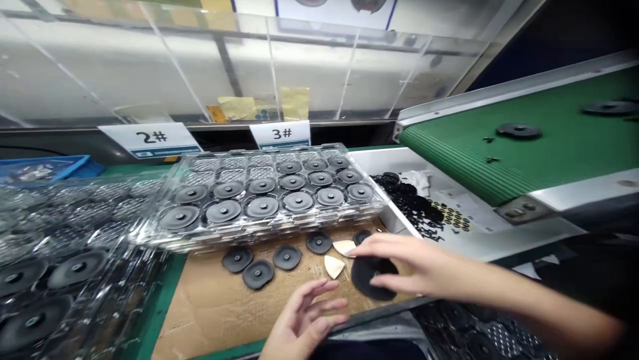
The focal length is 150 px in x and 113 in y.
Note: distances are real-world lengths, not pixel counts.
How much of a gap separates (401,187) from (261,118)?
58.6 cm

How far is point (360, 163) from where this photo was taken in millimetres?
601

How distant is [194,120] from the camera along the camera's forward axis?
1.592ft

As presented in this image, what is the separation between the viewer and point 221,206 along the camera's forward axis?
0.315 metres

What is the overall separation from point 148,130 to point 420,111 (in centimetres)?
82.4

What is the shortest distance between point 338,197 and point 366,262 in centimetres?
17.9

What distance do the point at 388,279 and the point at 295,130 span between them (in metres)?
0.597

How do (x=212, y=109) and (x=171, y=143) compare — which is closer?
(x=212, y=109)

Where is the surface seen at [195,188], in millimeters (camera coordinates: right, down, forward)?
(-281, 25, 356)

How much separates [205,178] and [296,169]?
0.237m

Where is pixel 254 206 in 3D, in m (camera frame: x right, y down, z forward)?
(-0.129, 0.074, 0.320)

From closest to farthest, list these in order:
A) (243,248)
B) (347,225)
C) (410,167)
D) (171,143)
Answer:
(243,248)
(347,225)
(171,143)
(410,167)

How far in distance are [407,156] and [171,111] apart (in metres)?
0.846

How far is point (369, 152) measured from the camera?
0.609 meters

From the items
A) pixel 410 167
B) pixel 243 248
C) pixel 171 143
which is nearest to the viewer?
pixel 243 248

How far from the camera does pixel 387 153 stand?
2.063 feet

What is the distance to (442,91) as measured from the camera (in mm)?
600

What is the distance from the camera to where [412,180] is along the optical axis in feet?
1.946

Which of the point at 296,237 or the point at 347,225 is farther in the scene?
the point at 347,225

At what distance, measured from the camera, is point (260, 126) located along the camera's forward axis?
1.808ft

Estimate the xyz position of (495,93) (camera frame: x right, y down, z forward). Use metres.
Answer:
(0.496, -0.316, 0.427)

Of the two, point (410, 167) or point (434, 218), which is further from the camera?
point (410, 167)

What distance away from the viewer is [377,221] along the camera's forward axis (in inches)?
17.81
